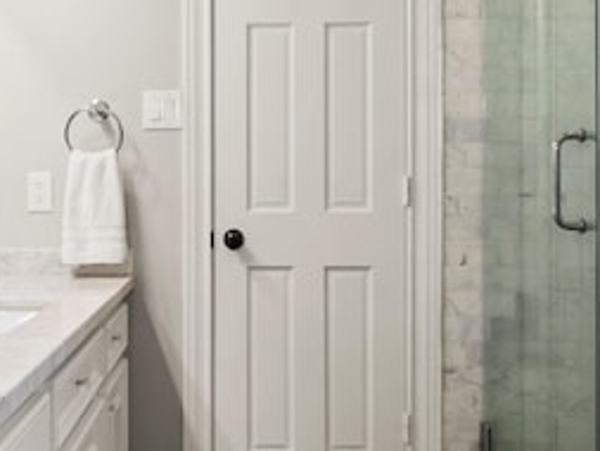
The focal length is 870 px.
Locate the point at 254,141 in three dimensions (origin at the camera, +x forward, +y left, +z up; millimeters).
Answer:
(2704, 144, 262)

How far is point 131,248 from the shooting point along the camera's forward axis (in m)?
2.69

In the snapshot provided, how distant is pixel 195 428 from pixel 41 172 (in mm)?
932

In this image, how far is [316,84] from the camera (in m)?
2.70

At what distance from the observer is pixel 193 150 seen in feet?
8.76

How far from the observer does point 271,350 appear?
2733 mm

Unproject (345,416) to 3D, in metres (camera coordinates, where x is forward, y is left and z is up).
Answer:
(2.76, -0.13, -0.59)

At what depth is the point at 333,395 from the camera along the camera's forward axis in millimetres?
2749

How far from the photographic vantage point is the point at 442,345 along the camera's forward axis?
9.00 feet

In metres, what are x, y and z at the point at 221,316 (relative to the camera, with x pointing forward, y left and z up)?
(2.72, 0.25, -0.28)

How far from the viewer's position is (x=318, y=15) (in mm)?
2693

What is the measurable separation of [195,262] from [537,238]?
100cm

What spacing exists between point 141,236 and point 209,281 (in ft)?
0.84

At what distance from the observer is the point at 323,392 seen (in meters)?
2.75

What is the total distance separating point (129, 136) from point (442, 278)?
106 cm

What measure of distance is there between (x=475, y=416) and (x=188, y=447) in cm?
89

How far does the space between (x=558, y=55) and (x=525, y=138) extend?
1.00ft

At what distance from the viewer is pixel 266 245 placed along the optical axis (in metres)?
2.72
